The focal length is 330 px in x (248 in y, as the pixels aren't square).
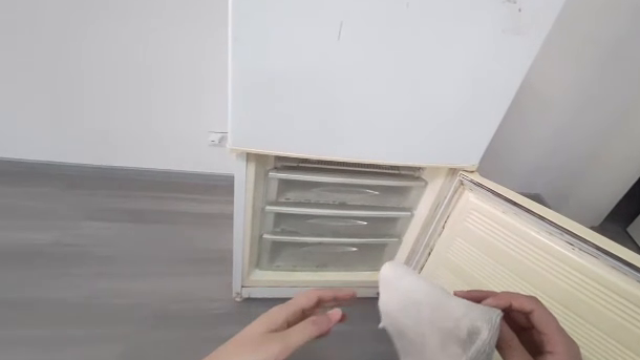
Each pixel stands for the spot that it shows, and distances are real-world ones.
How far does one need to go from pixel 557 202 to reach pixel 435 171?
3.760ft

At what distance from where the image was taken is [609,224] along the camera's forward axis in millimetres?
1659

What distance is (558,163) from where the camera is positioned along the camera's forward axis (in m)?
1.32

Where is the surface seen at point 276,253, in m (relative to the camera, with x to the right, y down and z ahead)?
(-0.112, 0.266, 1.151)

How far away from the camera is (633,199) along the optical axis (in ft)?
4.78

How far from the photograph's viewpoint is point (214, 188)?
151.6 centimetres

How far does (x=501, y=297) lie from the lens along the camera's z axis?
29.5 centimetres

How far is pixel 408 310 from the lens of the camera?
0.35 meters

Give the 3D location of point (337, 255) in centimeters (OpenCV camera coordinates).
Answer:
(6.7, 28.7, 113.5)

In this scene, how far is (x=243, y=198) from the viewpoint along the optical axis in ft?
2.89

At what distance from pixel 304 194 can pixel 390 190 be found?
222 millimetres

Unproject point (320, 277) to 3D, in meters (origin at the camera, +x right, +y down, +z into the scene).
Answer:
(0.019, 0.378, 1.201)

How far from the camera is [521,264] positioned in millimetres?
651

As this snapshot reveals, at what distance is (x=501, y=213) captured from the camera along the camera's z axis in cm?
63.9
